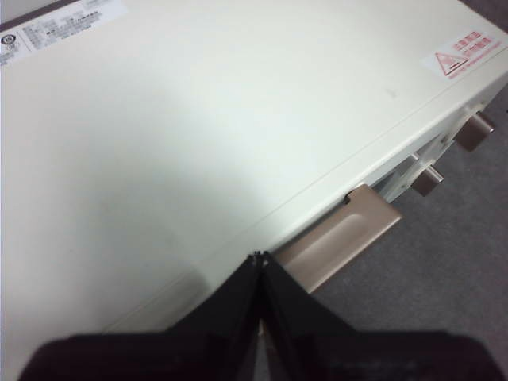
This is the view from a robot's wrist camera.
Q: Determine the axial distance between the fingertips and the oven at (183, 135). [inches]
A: 3.1 inches
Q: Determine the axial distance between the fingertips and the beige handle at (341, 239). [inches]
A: 1.7 inches
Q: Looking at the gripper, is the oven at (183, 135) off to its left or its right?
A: left
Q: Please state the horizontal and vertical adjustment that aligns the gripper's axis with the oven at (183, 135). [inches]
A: left: 1.6 inches / up: 1.3 inches
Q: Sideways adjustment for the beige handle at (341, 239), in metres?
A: right: 0.037 metres
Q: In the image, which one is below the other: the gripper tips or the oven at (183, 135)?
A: the gripper tips
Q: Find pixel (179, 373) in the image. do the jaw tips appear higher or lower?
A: higher
